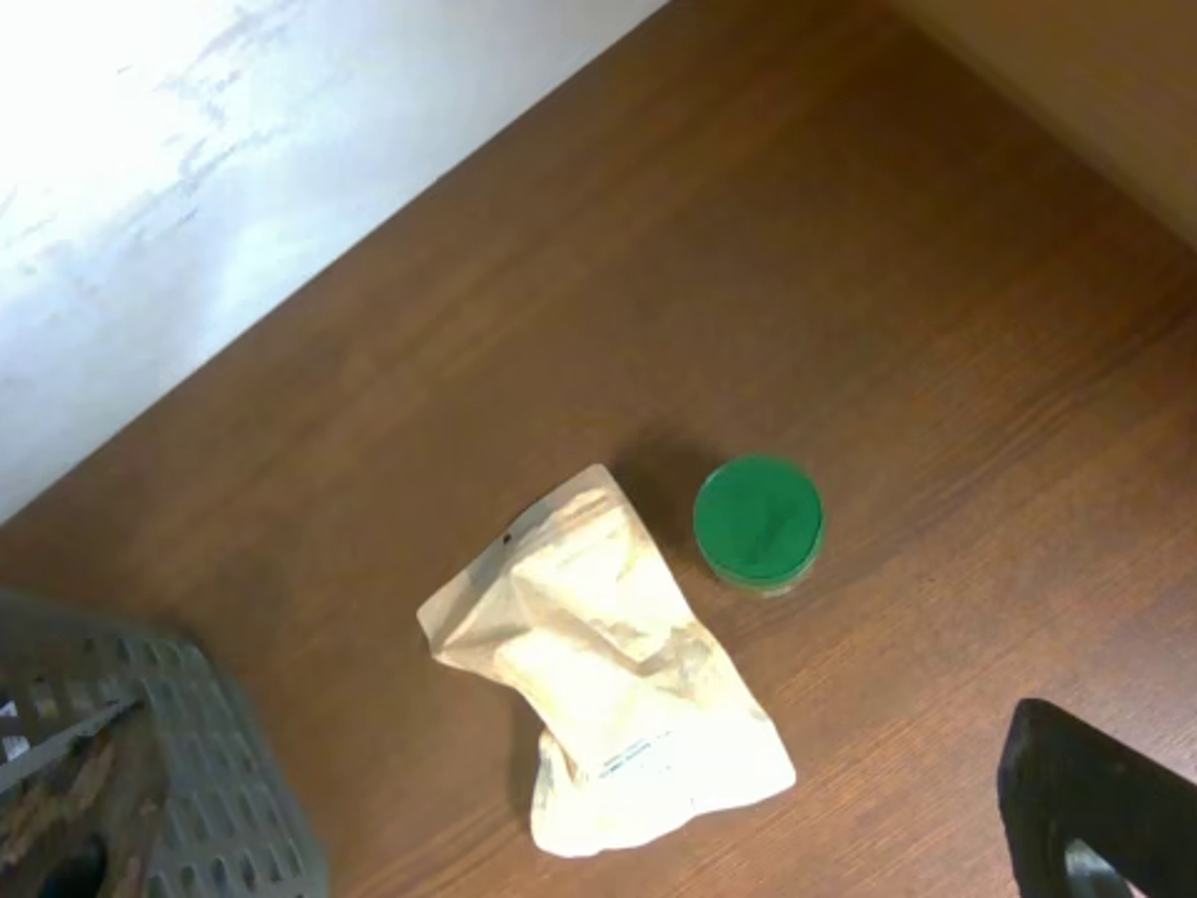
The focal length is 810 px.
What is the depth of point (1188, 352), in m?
0.467
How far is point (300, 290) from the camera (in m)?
0.626
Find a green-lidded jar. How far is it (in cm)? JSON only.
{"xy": [759, 507], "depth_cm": 41.6}
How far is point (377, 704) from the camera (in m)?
0.521
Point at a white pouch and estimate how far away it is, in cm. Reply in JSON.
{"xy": [559, 614], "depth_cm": 47.1}
